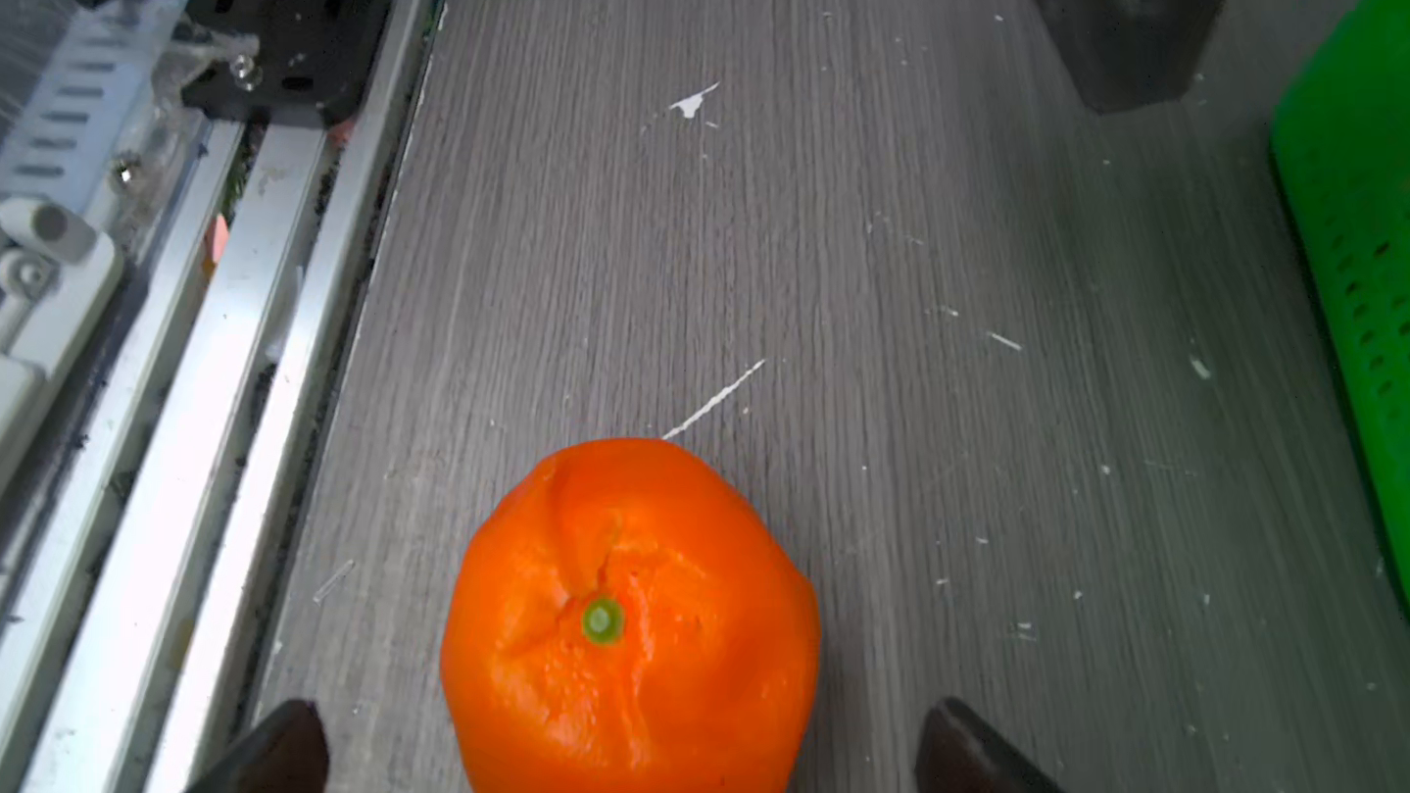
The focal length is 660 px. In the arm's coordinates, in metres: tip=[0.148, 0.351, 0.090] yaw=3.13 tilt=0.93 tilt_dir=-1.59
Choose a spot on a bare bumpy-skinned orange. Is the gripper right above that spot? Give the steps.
Bare bumpy-skinned orange: pixel (636, 623)
Where the gripper would land: (634, 728)
Error right in the image ≈ 0.000 m
Error up in the image ≈ 0.014 m
Image right, in the arm's axes = (cos(yaw), sin(yaw)) = (cos(3.13), sin(3.13)) = (-1.000, 0.012)
Image up, in the arm's axes = (-sin(yaw), cos(yaw)) = (-0.012, -1.000)
Move = error right × image right + error up × image up = 0.000 × (-1.000, 0.012) + 0.014 × (-0.012, -1.000) = (0.000, -0.014) m
New position = tip + move = (0.148, 0.351) + (0.000, -0.014) = (0.148, 0.337) m
Distance to move = √(0.000² + (-0.014)²) = 0.014 m
Lined up (within 0.02 m)? 0.014 < 0.02, so yes
